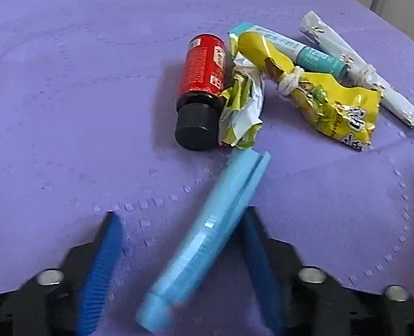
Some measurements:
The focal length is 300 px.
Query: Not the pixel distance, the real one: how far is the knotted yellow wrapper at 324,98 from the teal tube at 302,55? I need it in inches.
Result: 2.0
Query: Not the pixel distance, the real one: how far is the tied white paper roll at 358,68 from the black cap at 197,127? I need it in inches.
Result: 4.8
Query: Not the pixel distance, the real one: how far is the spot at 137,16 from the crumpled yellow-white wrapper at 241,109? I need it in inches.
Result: 5.9
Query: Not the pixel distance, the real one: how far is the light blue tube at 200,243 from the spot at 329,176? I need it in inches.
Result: 2.9
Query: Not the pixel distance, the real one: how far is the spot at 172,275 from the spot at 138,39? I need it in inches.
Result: 6.6
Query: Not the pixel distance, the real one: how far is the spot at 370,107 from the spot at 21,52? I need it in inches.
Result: 9.7
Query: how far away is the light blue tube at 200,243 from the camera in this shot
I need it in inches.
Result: 4.1
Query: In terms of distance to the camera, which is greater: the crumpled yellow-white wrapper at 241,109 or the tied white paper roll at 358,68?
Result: tied white paper roll
